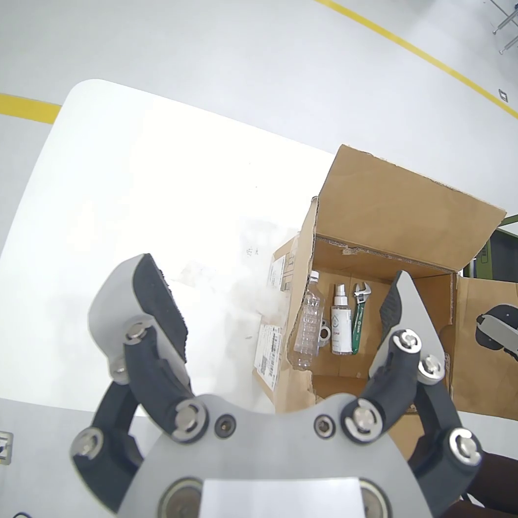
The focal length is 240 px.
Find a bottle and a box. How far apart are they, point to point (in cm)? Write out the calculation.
Bottle: at (339, 313), depth ~ 46.6 cm
Box: at (376, 220), depth ~ 33.2 cm
Offset across the image ~ 16.3 cm
Depth offset = 46.6 - 33.2 = 13.4 cm
Straight-line distance = sqrt(offset across the image**2 + depth offset**2) = sqrt(16.3**2 + 13.4**2) = 21.1 cm
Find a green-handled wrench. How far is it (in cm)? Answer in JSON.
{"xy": [361, 296], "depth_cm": 51.4}
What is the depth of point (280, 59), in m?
1.309
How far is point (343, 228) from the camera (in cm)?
33.8
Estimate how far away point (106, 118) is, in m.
0.428
